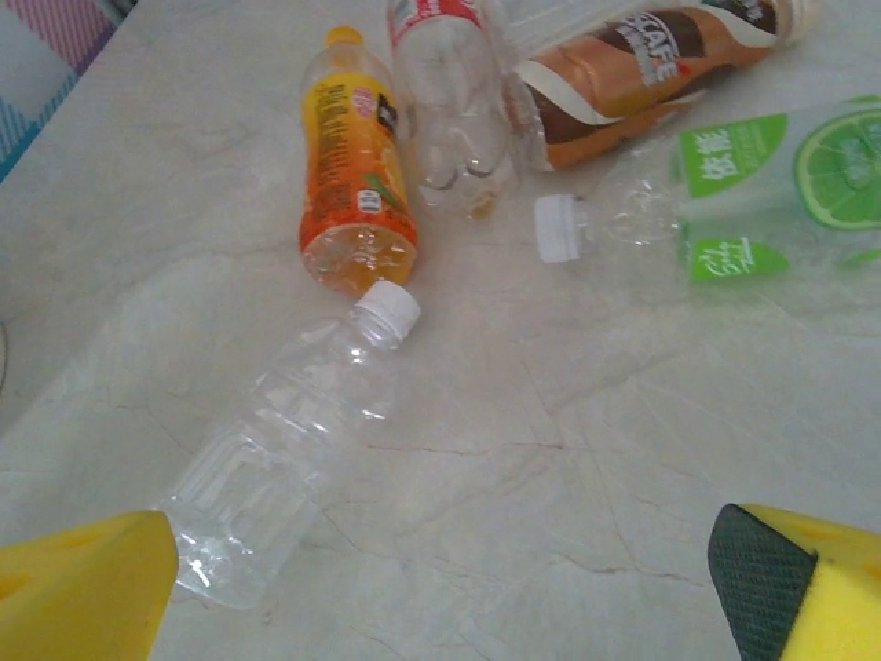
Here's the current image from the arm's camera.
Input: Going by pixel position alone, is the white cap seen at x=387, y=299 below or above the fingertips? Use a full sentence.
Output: The white cap seen at x=387, y=299 appears above the fingertips in the picture.
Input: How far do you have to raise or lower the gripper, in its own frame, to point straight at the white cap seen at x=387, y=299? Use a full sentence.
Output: The up/down move of the end effector in its own frame that lines it up with the white cap seen at x=387, y=299 is 3.4 centimetres down.
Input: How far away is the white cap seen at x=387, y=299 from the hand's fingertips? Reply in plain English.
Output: Straight-line range from the fingertips to the white cap seen at x=387, y=299: 19.1 centimetres.
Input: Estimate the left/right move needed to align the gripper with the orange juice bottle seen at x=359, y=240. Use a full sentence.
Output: Lining my fingers up with the orange juice bottle seen at x=359, y=240 takes a sideways move of 4.0 centimetres to the left.
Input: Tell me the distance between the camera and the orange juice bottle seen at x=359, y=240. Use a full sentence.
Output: Measured from the camera, the orange juice bottle seen at x=359, y=240 is 27.7 centimetres away.
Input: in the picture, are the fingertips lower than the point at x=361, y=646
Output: No.
